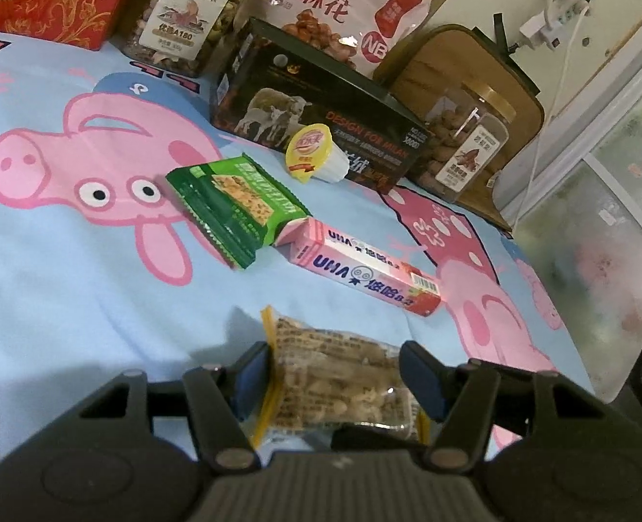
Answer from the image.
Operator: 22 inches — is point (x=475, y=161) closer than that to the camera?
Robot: yes
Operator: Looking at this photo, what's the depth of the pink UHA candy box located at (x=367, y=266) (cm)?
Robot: roughly 21.9 centimetres
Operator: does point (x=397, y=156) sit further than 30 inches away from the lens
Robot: no
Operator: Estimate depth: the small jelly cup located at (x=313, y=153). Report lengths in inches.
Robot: roughly 10.8 inches
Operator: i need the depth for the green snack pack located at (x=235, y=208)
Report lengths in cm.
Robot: roughly 18.2 centimetres
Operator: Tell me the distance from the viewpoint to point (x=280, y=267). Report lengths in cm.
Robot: roughly 20.4 centimetres
